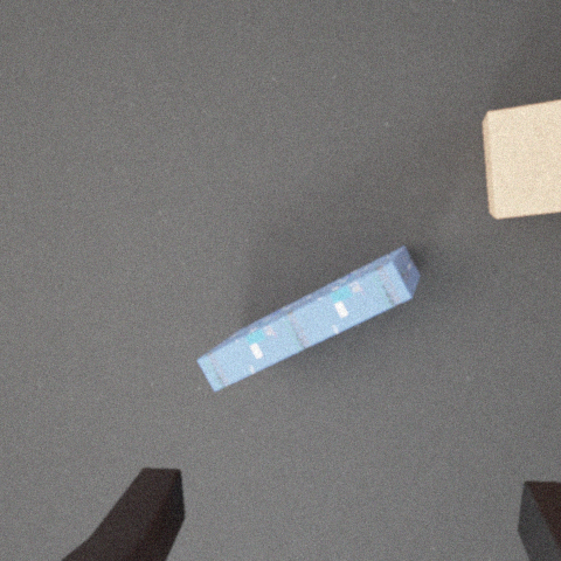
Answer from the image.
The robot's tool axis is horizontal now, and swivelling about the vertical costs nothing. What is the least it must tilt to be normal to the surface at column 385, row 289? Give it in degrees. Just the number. 90
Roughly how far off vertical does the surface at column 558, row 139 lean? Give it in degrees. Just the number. 90
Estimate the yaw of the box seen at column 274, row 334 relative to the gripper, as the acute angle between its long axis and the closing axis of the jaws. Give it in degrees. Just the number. 30
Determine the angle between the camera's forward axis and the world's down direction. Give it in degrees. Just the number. 22
